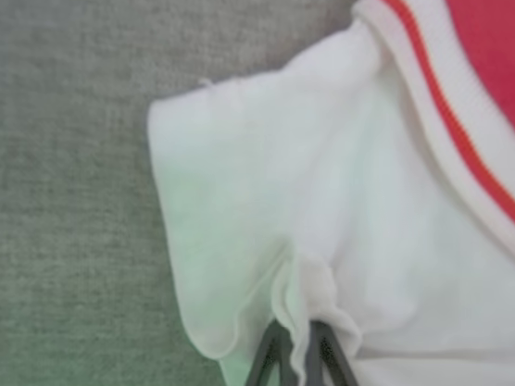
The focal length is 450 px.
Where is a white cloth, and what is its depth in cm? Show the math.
Pixel: (323, 230)
Edges: (221, 364), (460, 202)
Span in the image = sqrt((460 - 221)**2 + (364 - 202)**2) = 289 px
Actual span ~ 6.1 cm
Depth = focal length * actual span / span in the image = 450 * 6.1 / 289 = 9.5 cm
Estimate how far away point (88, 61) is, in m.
0.088
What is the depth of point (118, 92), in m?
0.089
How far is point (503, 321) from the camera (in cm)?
10.1
